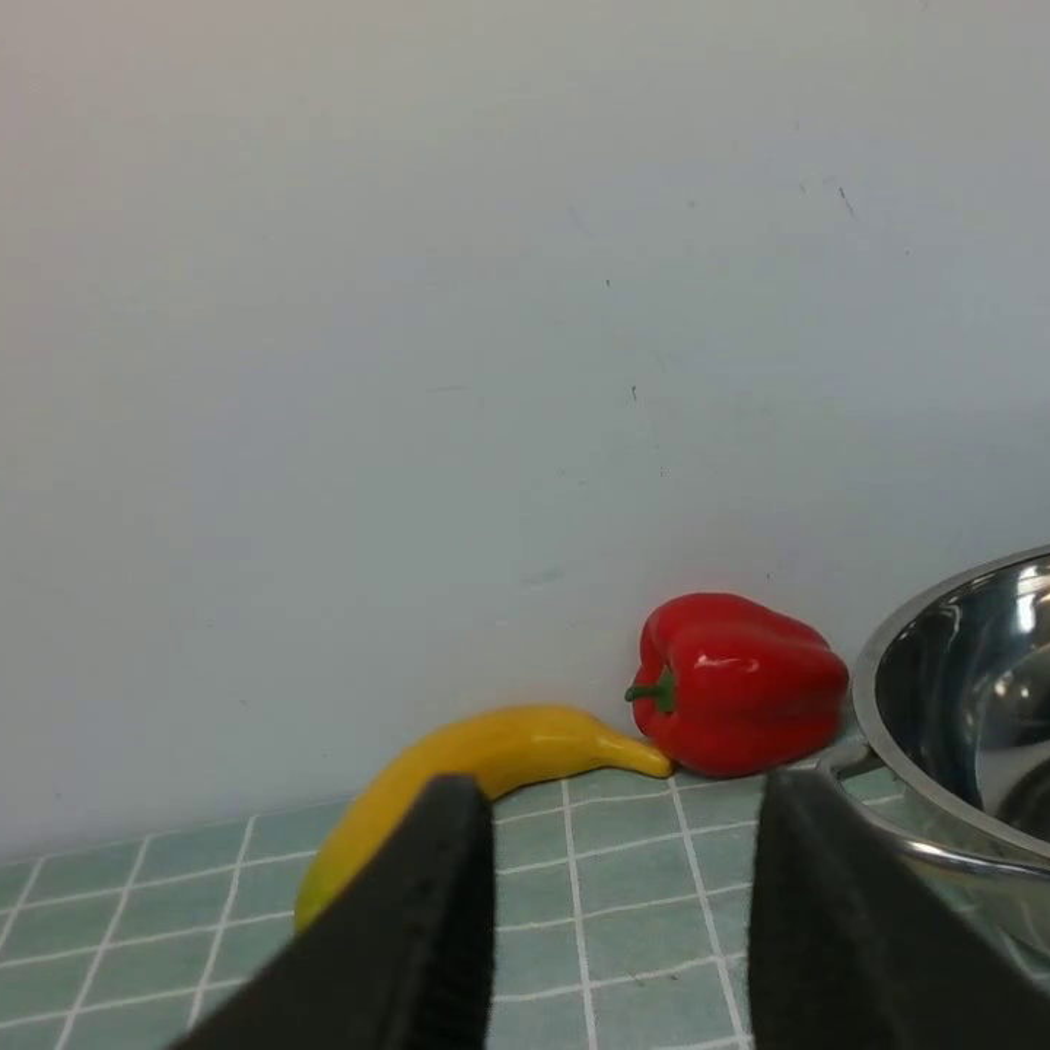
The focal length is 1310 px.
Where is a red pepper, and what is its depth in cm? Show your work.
Location: (741, 680)
Endpoints: (716, 776), (759, 604)
Apparent span = sqrt((759 - 716)**2 + (776 - 604)**2) = 177 px
Physical span ~ 7.9 cm
Distance from the camera = focal length * physical span / apparent span = 1310 * 7.9 / 177 = 58.5 cm
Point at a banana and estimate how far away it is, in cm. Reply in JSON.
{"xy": [514, 745], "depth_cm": 61.7}
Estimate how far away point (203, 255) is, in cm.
54.5
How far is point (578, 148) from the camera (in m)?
0.539
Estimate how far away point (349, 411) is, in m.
0.578
